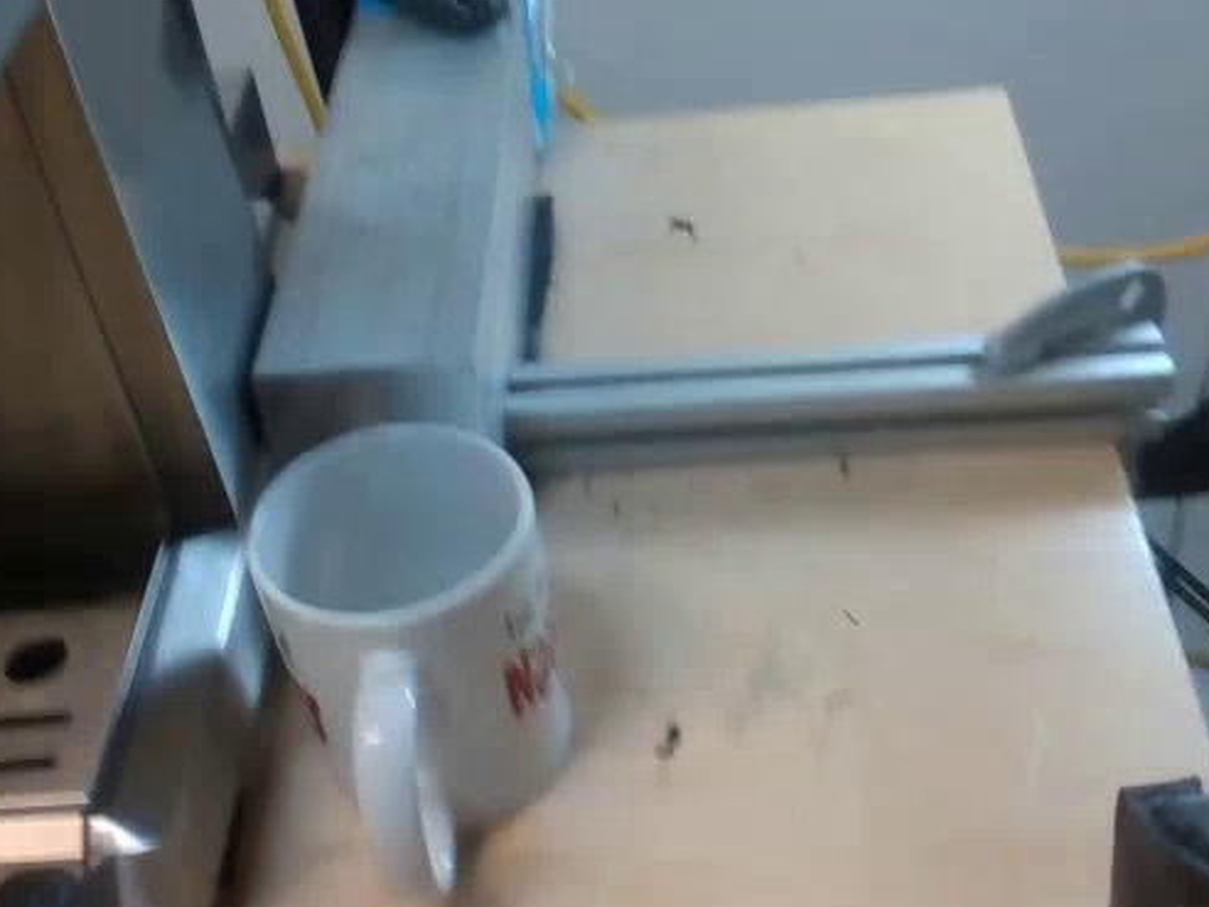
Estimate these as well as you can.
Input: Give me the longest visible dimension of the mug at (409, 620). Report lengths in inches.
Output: ~4.9 inches.
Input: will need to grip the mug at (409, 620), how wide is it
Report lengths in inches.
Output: ~2.9 inches.
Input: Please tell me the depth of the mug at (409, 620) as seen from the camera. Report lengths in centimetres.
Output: ~39.3 centimetres.
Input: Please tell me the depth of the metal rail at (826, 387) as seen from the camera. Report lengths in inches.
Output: ~21.3 inches.
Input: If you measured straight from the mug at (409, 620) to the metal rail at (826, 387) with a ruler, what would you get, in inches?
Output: ~8.5 inches.
